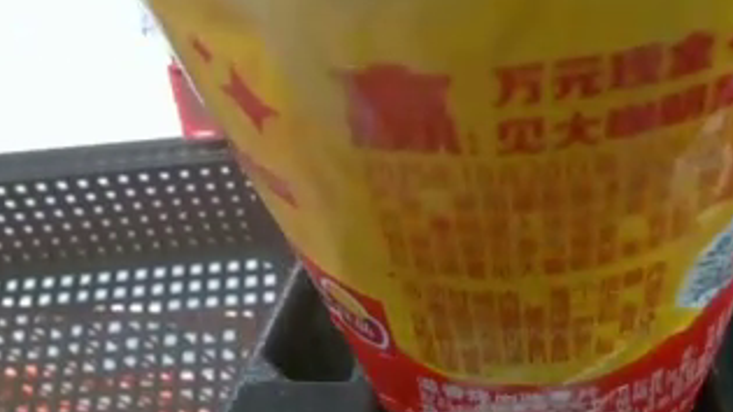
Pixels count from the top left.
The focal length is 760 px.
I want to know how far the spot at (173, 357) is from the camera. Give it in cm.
43.4
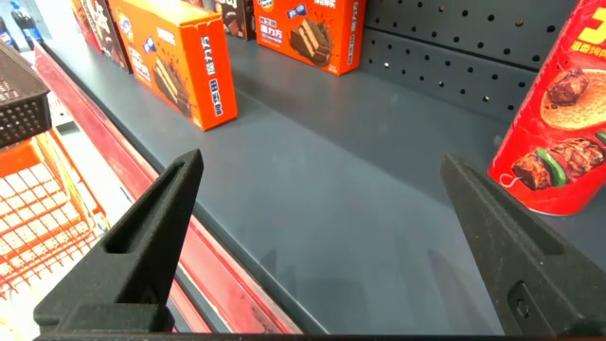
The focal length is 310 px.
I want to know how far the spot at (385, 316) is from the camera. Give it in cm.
15.9
